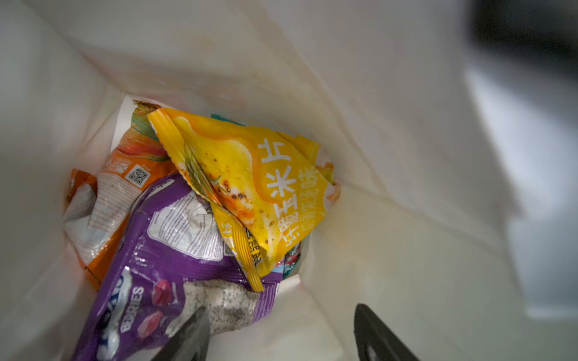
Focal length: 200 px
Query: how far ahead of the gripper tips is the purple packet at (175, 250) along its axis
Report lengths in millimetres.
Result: 35mm
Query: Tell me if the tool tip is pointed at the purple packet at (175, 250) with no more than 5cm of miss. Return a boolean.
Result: false
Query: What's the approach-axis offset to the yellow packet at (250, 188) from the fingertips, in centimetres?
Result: 6.0cm
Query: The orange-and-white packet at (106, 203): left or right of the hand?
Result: left
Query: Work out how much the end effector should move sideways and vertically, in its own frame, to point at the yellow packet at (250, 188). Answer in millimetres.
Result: 21mm to the left / 30mm up
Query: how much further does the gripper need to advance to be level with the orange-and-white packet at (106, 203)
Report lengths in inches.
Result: 1.9in
